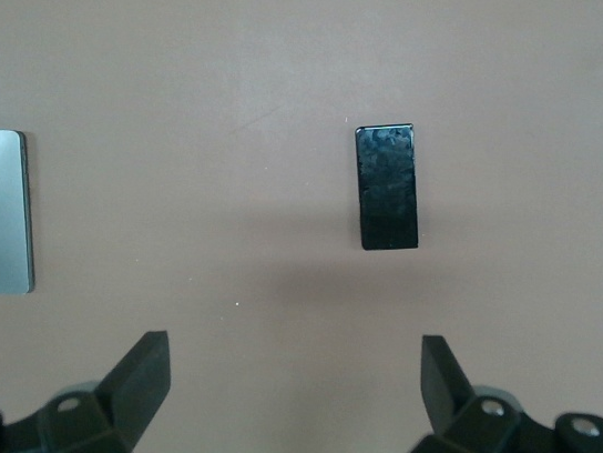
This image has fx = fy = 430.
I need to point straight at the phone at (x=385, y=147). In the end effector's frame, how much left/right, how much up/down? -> Shift 9 cm right and 7 cm up.
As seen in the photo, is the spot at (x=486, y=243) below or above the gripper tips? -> In the photo, the spot at (x=486, y=243) is above the gripper tips.
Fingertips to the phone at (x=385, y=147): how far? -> It measures 40 cm.
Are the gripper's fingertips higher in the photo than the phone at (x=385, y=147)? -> No.
